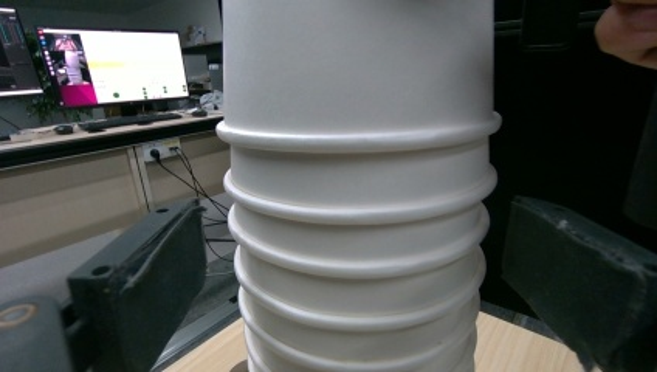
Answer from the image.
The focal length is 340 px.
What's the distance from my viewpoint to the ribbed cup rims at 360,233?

Around 65 mm.

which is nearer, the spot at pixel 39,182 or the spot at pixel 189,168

It's the spot at pixel 39,182.

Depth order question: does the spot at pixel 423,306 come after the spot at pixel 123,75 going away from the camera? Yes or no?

no

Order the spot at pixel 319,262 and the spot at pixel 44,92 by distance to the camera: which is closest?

The spot at pixel 319,262 is the nearer one.

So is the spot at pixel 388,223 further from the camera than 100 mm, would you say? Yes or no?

no

